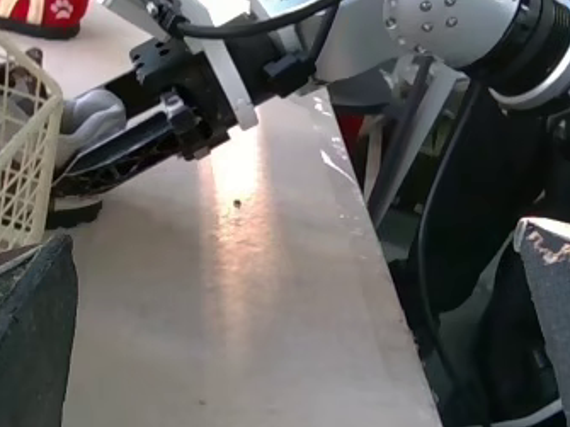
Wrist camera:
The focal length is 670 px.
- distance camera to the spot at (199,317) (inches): 12.8
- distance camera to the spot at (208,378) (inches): 11.7
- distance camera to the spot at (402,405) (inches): 12.7
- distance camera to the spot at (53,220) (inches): 13.3
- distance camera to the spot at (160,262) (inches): 13.7
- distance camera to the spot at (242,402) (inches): 11.5
